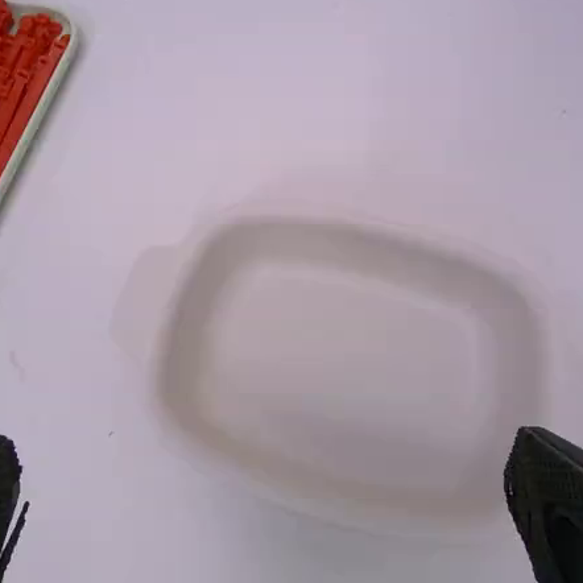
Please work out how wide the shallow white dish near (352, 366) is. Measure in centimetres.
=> approx. 18.1 cm
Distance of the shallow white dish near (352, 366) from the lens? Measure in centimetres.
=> approx. 28.3 cm
